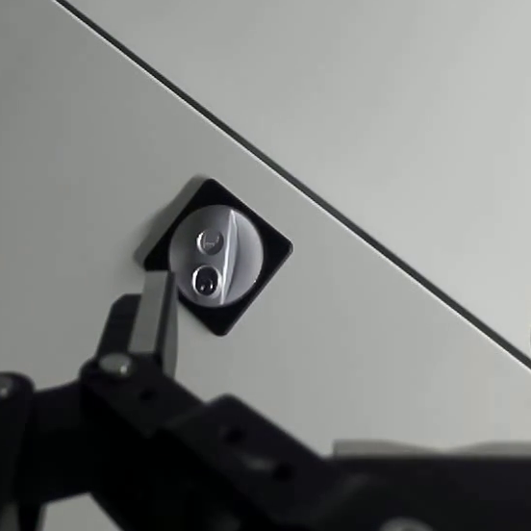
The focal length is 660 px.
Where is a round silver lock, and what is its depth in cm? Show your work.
Position in the image: (217, 240)
Endpoints: (197, 209), (235, 301)
Size in the image = √((235 - 197)² + (301 - 209)²) = 100 px
Actual size ≈ 7.8 cm
Distance = focal length · actual size / size in the image = 660 · 7.8 / 100 = 51.5 cm
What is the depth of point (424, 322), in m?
0.46
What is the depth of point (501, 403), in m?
0.44
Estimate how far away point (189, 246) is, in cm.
51.6
